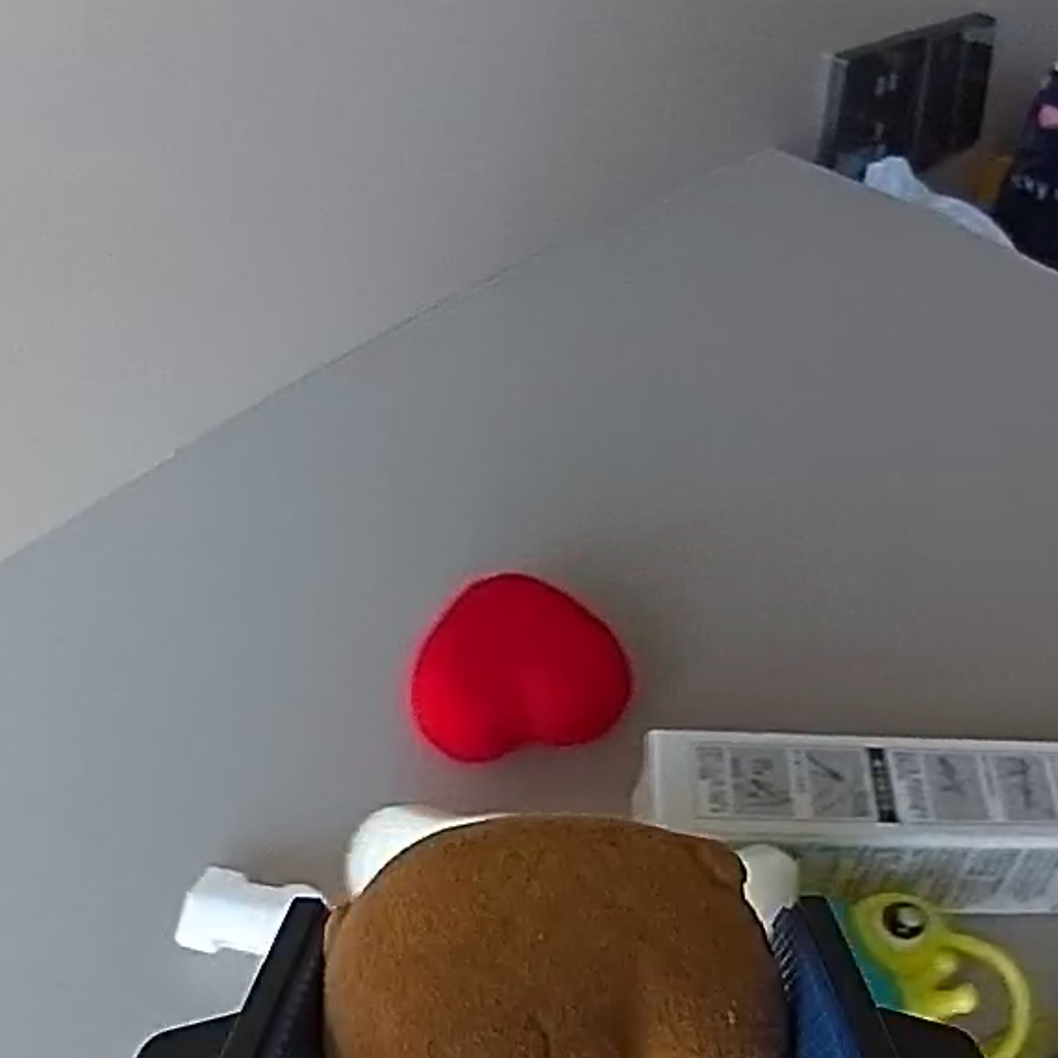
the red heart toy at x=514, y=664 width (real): 4.6 centimetres.
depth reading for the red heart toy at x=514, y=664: 24.3 centimetres.
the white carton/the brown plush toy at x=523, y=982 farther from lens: The white carton.
